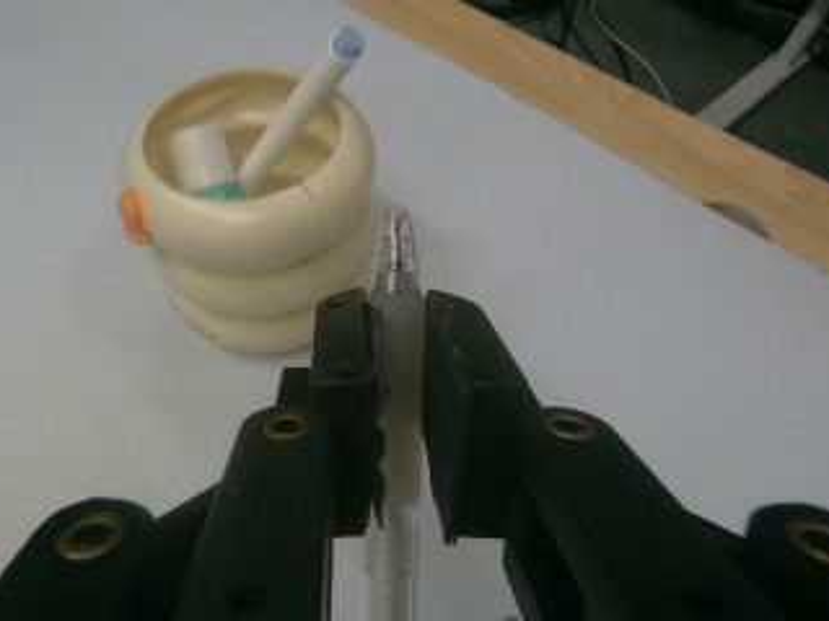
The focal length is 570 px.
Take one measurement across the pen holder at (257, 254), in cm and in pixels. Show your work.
True size: about 12.2 cm
Edges: (241, 350), (251, 71)
Size in pixels = sqrt((251 - 241)^2 + (350 - 71)^2) = 279 px
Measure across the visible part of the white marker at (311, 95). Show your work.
True size: about 8.4 cm
Edges: (241, 191), (356, 34)
Size in pixels = sqrt((356 - 241)^2 + (191 - 34)^2) = 195 px
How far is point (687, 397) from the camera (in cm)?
25.8
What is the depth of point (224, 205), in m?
0.197
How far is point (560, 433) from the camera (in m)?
0.066
